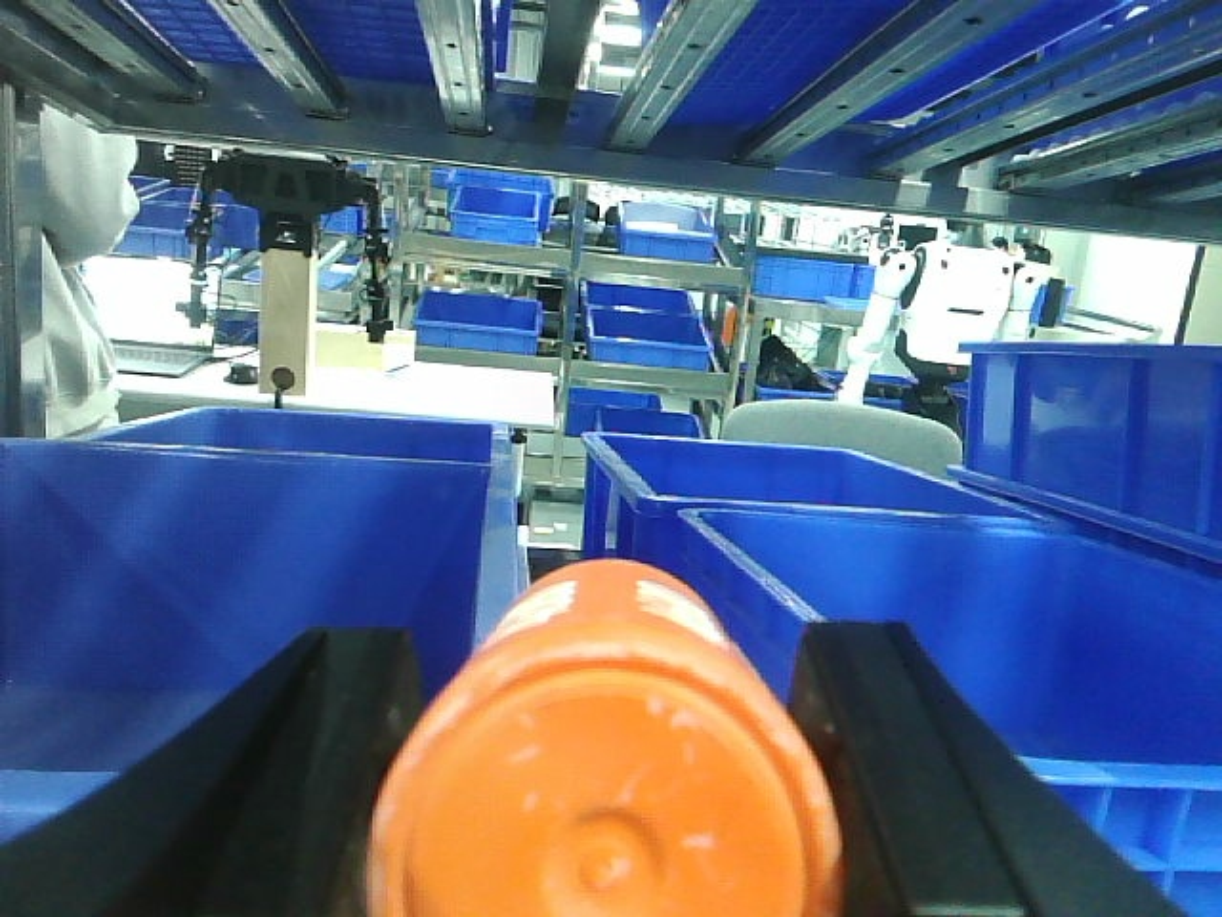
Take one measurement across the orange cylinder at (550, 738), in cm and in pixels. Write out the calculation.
Actual span ≈ 3.8 cm
Edge pixels: (409, 738), (800, 738)
Span in the image = 800 − 409 = 391 px
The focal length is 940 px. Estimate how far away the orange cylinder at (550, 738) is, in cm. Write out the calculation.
Distance from the camera = focal length × actual span ÷ span in the image = 940 × 3.8 ÷ 391 = 9.1 cm
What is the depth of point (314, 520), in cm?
63.4
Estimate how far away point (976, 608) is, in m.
0.702
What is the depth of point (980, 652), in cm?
70.5
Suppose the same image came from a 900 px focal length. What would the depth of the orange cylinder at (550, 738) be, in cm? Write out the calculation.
Distance from the camera = focal length × actual span ÷ span in the image = 900 × 3.8 ÷ 391 = 8.7 cm
